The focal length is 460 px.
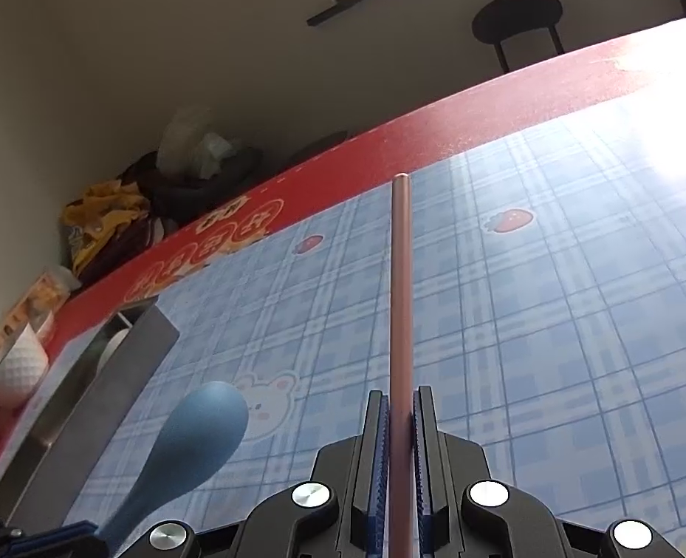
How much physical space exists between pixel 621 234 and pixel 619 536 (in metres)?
0.180

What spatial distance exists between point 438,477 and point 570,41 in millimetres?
1302

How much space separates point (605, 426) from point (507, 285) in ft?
0.316

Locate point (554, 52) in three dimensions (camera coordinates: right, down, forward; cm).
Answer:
(54.0, -60.9, 100.8)

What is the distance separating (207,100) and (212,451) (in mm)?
1319

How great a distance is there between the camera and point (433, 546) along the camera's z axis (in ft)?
0.216

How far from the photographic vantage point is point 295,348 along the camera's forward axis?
0.272 meters

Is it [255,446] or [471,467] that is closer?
[471,467]

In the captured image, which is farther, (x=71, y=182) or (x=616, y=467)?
(x=71, y=182)

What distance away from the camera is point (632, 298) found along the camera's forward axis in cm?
16.5

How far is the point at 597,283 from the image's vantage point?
18.2cm

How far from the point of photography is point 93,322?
615 mm

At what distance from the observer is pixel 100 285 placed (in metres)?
0.794

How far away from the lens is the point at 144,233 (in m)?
1.003

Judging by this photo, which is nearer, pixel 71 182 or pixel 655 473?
pixel 655 473

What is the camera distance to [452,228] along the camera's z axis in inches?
11.20

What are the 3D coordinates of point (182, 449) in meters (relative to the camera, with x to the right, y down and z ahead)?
(-0.073, 0.074, 0.184)

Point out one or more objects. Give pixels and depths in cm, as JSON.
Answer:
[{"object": "pink chopstick", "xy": [401, 288], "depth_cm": 14.8}]
